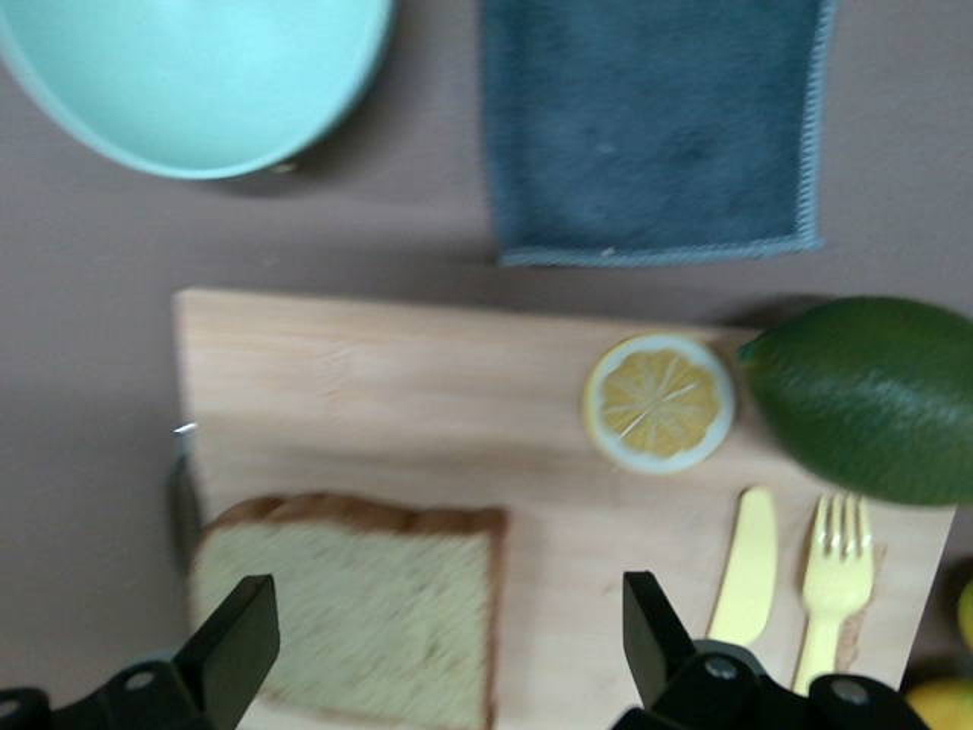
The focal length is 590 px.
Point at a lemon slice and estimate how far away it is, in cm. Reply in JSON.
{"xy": [659, 405], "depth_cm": 23.5}
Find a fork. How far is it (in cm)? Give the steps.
Position in the image: (827, 578)
Opposite edges: (803, 591), (869, 599)
Size in the image = √((869 − 803)² + (599 − 591)²) = 66 px
Physical size ≈ 2.7 cm
Distance = focal length × physical size / size in the image = 590 × 2.7 / 66 = 24.1 cm
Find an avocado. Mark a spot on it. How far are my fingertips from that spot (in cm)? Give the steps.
Where the fingertips would meet: at (451, 581), depth ≈ 16.4 cm
Avocado: at (867, 400), depth ≈ 17.3 cm
Forward = object depth − fingertip depth = 17.3 − 16.4 = 0.9 cm
Right of the fingertips ≈ 12.3 cm
Down from the fingertips ≈ -5.0 cm
Straight-line distance = √(forward² + right² + down²) = √(0.9² + 12.3² + (-5.0)²) = 13.3 cm
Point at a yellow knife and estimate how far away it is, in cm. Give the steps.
Position in the image: (745, 566)
Opposite edges: (727, 561), (776, 572)
Size in the image = √((776 − 727)² + (572 − 561)²) = 50 px
Physical size ≈ 2.1 cm
Distance = focal length × physical size / size in the image = 590 × 2.1 / 50 = 24.8 cm
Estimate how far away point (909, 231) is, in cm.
21.8
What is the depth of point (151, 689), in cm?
10.0
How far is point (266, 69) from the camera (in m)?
0.216
